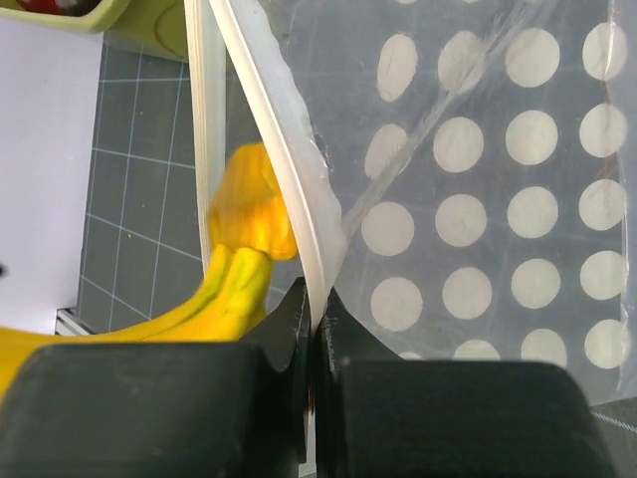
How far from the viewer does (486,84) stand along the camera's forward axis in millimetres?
264

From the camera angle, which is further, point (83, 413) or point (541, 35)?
point (541, 35)

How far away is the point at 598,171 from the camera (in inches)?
9.62

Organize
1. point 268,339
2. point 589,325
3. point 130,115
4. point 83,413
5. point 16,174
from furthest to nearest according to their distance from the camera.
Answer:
point 16,174 → point 130,115 → point 589,325 → point 268,339 → point 83,413

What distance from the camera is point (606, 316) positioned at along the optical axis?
9.54 inches

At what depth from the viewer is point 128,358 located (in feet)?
0.110

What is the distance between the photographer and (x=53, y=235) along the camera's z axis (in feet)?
2.193

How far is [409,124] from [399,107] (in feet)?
0.046

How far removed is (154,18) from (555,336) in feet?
1.231

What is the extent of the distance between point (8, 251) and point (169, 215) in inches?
13.04

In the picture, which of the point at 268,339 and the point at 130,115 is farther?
the point at 130,115

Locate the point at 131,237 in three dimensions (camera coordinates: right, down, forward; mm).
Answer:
(-274, -1, 565)

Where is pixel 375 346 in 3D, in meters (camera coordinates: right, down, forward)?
(0.012, 0.022, 0.081)

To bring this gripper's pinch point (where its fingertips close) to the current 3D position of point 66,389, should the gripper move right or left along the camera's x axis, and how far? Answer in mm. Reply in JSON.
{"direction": "left", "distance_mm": 18}

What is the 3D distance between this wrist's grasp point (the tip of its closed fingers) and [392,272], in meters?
0.142

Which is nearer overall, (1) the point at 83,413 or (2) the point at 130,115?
(1) the point at 83,413

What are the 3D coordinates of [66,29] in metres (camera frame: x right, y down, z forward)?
(-0.211, -0.173, 0.320)

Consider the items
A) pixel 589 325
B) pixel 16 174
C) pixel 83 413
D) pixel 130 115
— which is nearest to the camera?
pixel 83 413

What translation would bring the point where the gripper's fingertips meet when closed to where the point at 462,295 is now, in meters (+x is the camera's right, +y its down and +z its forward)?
(0.104, 0.023, 0.128)

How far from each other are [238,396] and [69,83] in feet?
2.511

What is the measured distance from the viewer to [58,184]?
2.142 ft

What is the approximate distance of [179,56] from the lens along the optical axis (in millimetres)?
372

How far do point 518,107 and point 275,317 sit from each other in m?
0.246

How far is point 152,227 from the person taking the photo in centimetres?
53.4

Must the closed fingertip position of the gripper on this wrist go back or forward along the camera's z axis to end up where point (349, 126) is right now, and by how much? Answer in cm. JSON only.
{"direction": "forward", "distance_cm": 11.8}

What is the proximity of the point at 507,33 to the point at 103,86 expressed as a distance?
1.971 feet

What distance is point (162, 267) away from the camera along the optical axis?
20.48 inches
